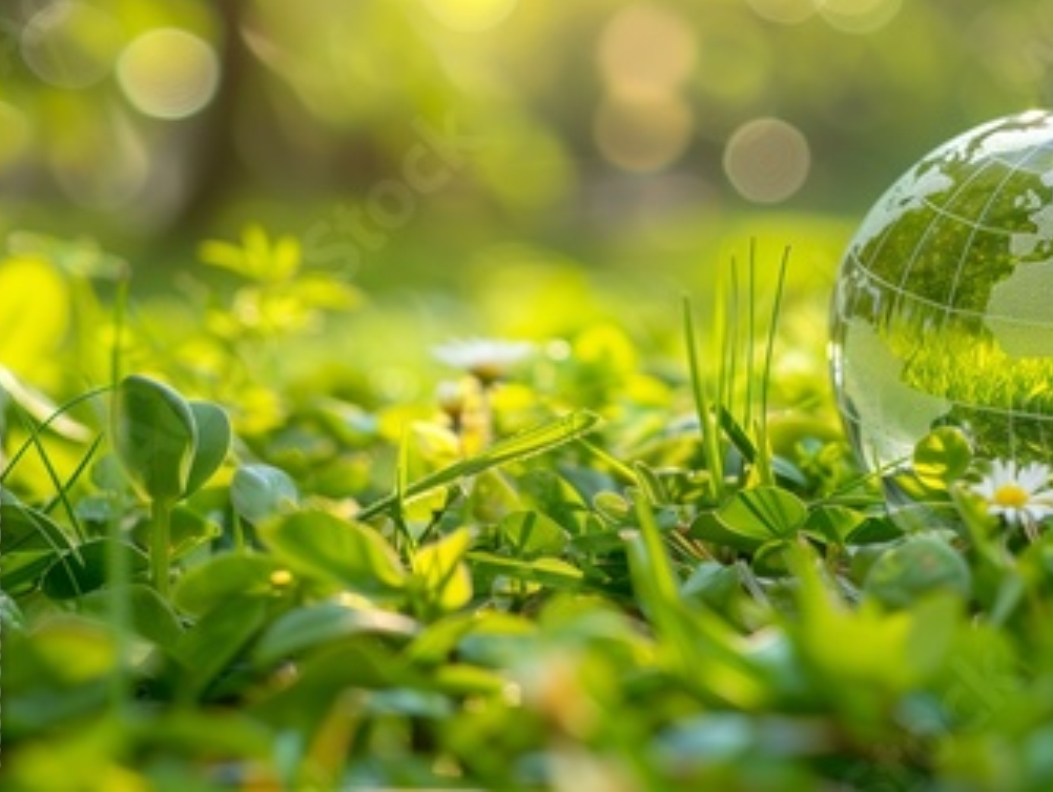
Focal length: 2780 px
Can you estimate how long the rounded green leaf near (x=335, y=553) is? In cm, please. Best guess, 2.3 cm.
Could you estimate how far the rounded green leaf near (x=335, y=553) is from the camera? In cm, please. 42.3 cm from the camera.
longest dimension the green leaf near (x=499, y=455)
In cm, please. Somewhere around 4.5 cm.
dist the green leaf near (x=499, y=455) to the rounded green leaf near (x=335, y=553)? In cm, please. Approximately 6.4 cm.
